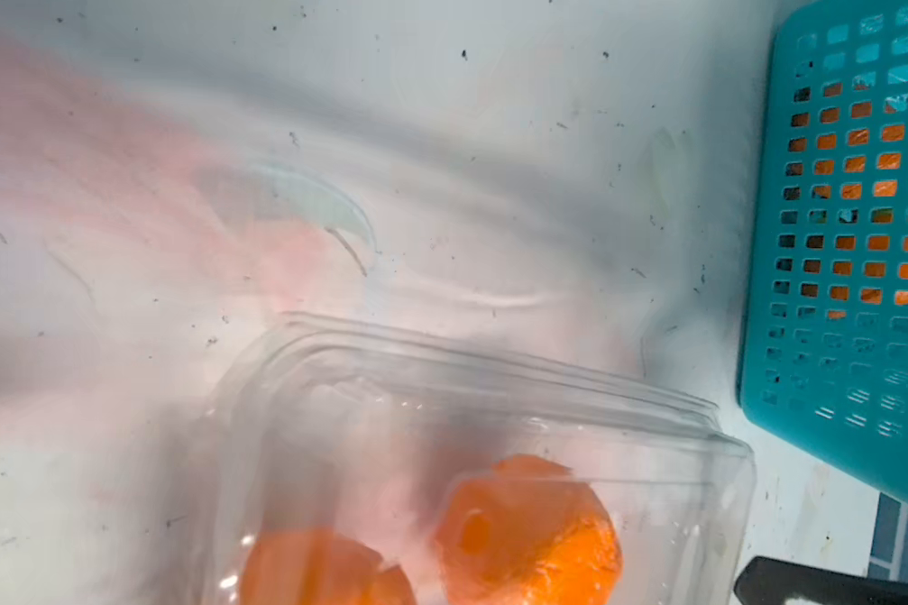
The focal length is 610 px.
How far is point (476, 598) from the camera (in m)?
0.192
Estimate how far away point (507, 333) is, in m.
0.218
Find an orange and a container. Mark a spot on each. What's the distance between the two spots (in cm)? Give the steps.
Orange: at (530, 554), depth: about 19.0 cm
Container: at (362, 423), depth: about 18.5 cm
Gap across the image: about 6.6 cm
Depth gap = 19.0 - 18.5 = 0.5 cm
Total distance = sqrt(gap across the image^2 + depth gap^2) = sqrt(6.6^2 + 0.5^2) = 6.6 cm
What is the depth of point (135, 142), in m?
0.138
